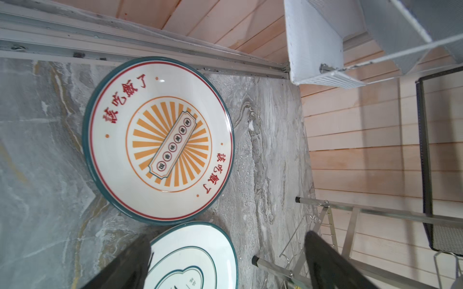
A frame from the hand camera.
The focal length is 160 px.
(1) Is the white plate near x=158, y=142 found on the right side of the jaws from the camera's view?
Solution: No
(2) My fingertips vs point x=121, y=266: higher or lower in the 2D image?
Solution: Higher
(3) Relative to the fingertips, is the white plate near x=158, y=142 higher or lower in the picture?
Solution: Higher
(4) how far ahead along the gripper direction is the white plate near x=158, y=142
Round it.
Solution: 14 centimeters
